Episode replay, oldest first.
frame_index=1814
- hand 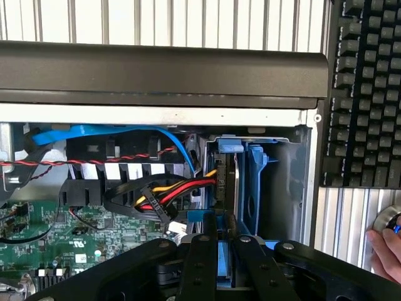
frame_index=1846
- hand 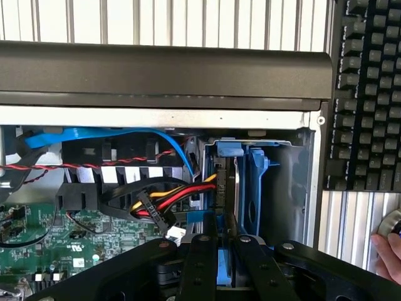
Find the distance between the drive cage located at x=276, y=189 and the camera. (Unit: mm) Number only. 216
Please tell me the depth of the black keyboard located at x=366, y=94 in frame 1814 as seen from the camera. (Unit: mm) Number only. 297
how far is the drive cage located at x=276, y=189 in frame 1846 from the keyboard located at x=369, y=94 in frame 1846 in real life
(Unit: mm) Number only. 182
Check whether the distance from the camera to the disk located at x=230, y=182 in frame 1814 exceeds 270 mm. nope
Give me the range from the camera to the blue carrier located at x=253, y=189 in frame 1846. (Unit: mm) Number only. 201
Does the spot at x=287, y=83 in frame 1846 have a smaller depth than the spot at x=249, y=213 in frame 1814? yep
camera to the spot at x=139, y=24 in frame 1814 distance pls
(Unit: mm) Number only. 306
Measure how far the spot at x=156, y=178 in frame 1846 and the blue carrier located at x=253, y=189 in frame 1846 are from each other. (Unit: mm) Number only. 83
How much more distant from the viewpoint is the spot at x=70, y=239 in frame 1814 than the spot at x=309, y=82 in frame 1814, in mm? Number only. 155
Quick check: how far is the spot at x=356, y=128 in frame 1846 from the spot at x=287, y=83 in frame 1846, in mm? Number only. 198
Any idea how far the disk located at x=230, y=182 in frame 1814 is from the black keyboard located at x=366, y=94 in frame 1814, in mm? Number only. 234
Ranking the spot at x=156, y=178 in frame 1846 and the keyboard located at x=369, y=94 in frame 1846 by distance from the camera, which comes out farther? keyboard located at x=369, y=94 in frame 1846
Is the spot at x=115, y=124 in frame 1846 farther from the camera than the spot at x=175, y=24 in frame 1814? nope
